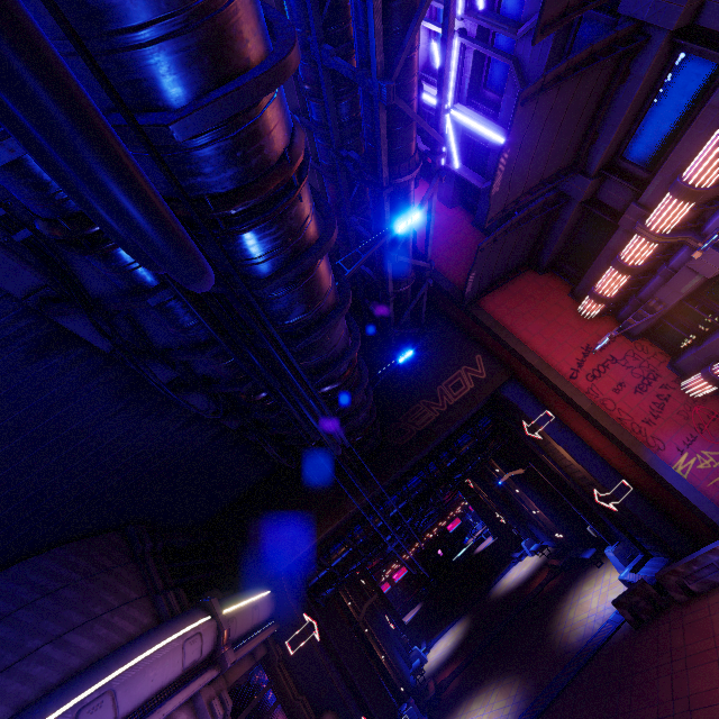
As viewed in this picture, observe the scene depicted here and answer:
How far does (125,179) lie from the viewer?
1.24 m

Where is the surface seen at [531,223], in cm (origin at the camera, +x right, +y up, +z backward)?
(682, 540, -1422)

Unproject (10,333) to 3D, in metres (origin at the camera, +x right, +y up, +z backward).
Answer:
(-4.99, 0.38, -5.14)

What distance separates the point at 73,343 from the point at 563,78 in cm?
1194

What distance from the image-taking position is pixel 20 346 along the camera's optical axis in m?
5.37

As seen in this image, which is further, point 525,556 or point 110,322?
point 525,556

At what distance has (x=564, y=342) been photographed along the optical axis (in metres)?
15.3

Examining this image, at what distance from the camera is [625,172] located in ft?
39.1

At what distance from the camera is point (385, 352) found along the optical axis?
727 inches

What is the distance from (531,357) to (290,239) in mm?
13409

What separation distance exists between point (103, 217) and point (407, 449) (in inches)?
586

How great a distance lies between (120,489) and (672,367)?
19.6 meters

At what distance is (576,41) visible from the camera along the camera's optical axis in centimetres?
1100

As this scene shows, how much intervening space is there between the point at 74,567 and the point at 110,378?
5923 millimetres

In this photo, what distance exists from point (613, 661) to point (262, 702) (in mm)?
11762

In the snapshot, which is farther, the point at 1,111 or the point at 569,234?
the point at 569,234

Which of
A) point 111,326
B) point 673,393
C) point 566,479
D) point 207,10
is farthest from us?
point 566,479

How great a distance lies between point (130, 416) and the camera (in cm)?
788

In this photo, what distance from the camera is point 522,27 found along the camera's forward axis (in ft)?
35.9

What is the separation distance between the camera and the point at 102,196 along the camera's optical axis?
124cm

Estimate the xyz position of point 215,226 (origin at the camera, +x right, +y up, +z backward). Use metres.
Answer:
(-1.51, 1.39, -3.75)

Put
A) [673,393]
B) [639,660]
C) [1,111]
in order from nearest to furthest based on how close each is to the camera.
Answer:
[1,111], [639,660], [673,393]

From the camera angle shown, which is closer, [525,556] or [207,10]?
[207,10]
